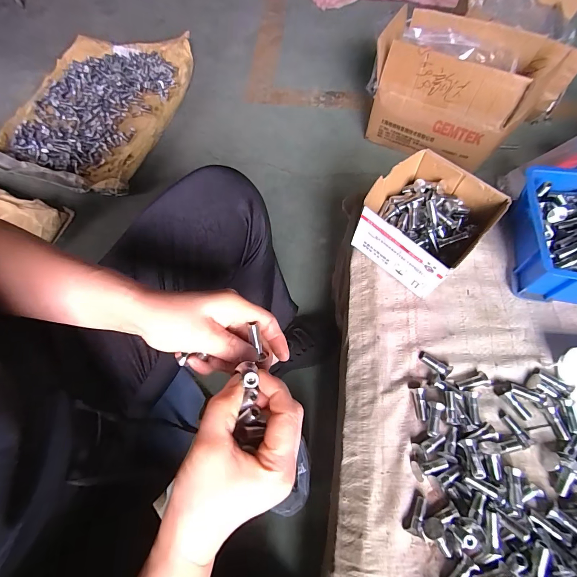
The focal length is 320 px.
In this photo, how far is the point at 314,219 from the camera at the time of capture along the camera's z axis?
2.896ft

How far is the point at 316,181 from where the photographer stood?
956 millimetres

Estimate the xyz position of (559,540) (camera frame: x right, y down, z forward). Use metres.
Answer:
(0.262, 0.243, 0.309)

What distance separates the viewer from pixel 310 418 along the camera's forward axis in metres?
0.664

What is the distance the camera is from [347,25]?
1.372 m

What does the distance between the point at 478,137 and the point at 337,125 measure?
1.402ft

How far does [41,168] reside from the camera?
0.902 m

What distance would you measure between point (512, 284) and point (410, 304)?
150 millimetres

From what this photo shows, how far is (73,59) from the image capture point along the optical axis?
1212 millimetres

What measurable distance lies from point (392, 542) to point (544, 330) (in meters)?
0.317

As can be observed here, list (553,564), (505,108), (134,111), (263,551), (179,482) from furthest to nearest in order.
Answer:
1. (134,111)
2. (505,108)
3. (263,551)
4. (553,564)
5. (179,482)

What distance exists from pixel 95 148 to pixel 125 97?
26.9 centimetres

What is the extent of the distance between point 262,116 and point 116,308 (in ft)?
3.421

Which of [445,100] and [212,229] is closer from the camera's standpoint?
[212,229]

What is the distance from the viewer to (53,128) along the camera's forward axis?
1.042 metres

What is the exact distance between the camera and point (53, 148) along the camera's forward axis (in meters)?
0.985

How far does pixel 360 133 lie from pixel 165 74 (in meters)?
0.764

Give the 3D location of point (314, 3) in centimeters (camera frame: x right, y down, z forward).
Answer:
(11.9, -131.3, 147.2)

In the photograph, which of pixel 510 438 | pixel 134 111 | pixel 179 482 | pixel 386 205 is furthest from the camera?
pixel 134 111

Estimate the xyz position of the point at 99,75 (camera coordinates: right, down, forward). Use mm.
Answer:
(-695, -786, 1177)

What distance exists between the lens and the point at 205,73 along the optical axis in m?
1.213

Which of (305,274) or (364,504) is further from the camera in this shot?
(305,274)

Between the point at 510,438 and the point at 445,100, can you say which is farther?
the point at 445,100
